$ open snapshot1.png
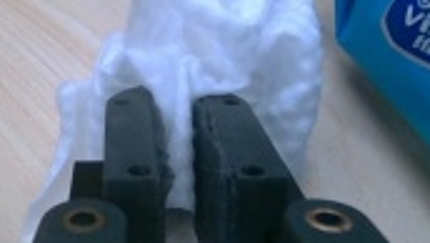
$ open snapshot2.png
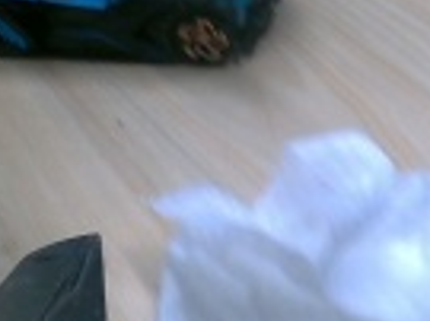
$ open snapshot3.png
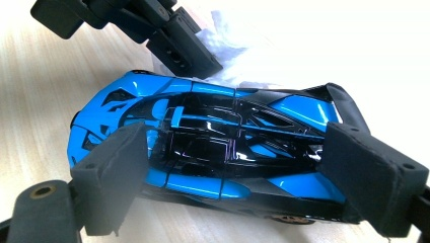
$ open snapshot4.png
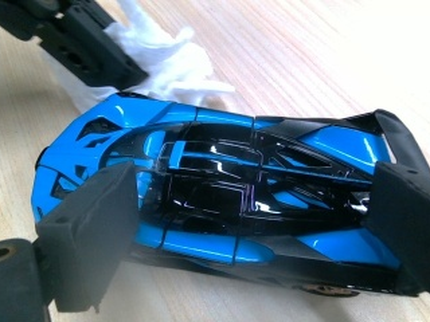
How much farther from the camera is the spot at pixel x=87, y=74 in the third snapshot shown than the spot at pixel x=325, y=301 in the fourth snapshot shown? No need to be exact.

5 centimetres

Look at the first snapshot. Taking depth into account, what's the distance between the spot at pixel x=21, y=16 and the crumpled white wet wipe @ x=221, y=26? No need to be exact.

12 centimetres

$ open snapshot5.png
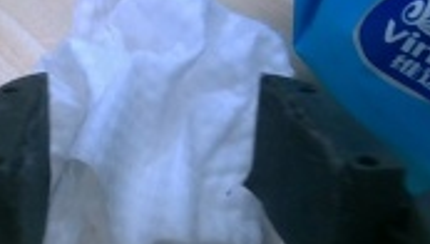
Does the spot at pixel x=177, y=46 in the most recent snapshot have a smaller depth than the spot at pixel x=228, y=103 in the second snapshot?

yes

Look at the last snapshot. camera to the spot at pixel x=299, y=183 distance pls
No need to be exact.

8 centimetres

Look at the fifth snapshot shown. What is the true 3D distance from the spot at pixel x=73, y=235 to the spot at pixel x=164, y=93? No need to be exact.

3 centimetres

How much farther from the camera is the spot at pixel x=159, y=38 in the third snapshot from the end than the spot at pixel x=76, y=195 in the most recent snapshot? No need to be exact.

3 centimetres

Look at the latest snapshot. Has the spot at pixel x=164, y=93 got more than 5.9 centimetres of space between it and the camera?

yes

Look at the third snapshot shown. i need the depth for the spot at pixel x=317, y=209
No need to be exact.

9 centimetres

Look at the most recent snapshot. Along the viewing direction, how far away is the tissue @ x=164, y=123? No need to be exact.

9 centimetres

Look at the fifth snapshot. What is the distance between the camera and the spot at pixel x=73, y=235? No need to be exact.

8 centimetres

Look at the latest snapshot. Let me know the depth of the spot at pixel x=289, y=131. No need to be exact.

8 centimetres

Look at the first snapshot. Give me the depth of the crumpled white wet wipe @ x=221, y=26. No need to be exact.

10 centimetres

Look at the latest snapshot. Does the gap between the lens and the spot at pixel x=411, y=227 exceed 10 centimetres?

no

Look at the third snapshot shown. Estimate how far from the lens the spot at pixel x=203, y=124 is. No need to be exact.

10 centimetres

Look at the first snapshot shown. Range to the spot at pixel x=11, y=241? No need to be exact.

14 centimetres

